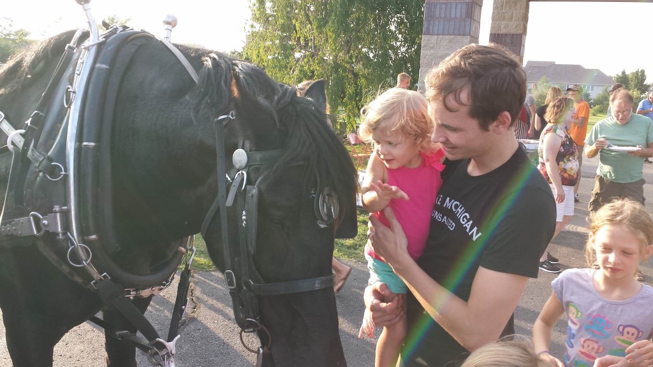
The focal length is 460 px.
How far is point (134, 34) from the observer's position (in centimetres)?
175

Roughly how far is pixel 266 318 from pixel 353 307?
273 centimetres

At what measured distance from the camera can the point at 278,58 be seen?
13.1 m

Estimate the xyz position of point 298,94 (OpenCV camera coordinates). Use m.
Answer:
(-0.10, -0.32, 1.63)

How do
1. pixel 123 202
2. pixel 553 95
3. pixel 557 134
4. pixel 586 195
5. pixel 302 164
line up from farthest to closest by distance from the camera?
pixel 586 195
pixel 553 95
pixel 557 134
pixel 123 202
pixel 302 164

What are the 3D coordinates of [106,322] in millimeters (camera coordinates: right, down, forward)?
(-983, 623, 2037)

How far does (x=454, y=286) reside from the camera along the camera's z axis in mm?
1521

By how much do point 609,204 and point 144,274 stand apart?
2.06 m

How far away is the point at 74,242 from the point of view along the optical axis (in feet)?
5.19

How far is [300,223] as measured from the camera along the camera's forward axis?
1.42m

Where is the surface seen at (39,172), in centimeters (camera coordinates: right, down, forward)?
(-100, -4, 159)

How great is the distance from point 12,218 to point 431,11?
628 cm

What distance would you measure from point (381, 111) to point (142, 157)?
879mm

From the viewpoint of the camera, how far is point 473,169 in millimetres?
1572

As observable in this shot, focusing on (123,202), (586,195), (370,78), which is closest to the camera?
(123,202)

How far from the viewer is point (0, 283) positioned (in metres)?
1.79

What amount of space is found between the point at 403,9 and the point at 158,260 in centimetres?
1263

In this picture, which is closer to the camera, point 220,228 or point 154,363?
point 220,228

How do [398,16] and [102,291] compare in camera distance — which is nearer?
[102,291]

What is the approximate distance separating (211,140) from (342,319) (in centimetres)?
275

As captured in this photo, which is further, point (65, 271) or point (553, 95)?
point (553, 95)

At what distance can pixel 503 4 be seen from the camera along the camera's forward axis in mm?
9000

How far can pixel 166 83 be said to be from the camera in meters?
1.64
